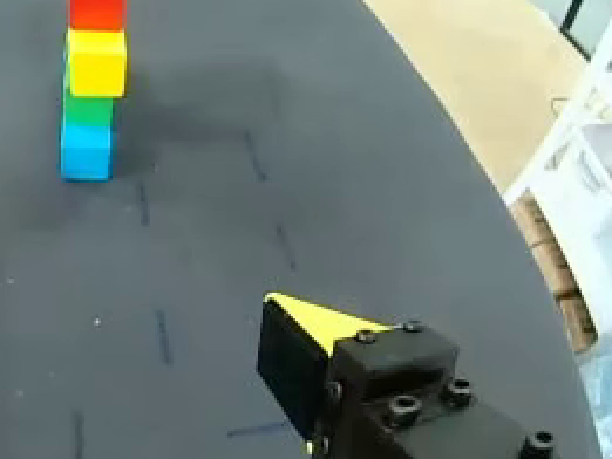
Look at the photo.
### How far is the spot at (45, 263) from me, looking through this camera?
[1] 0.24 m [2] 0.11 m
[1] 0.24 m

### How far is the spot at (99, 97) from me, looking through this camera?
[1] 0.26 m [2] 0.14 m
[1] 0.26 m

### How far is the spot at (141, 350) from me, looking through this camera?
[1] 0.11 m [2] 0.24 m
[2] 0.24 m

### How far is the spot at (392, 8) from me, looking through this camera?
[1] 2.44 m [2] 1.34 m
[1] 2.44 m

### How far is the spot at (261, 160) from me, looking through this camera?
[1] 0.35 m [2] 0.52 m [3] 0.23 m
[1] 0.35 m

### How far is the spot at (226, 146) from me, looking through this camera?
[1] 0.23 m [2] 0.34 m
[2] 0.34 m

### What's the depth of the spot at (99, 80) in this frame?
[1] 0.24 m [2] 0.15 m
[1] 0.24 m

